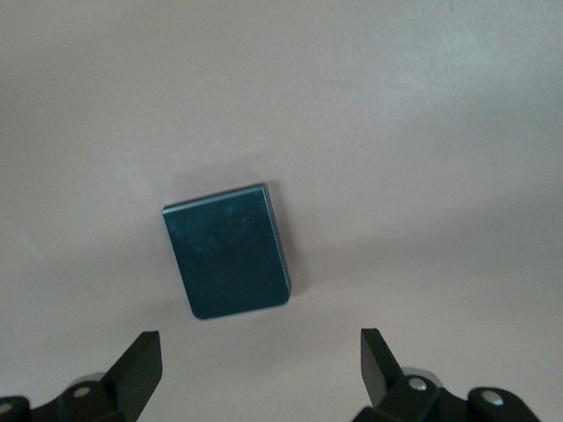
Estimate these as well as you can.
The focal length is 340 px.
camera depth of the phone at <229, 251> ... 224 mm
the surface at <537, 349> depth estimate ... 232 mm
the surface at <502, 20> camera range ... 203 mm
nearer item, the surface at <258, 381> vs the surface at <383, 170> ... the surface at <383, 170>
